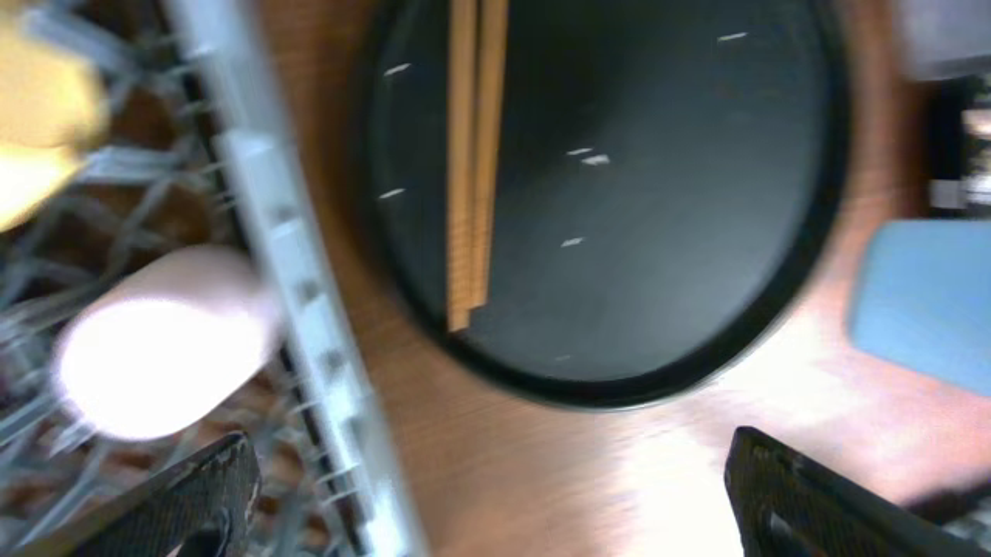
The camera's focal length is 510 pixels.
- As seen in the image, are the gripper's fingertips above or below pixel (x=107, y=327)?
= below
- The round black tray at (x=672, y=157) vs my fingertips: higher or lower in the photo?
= higher
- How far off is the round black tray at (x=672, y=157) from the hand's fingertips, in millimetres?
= 310
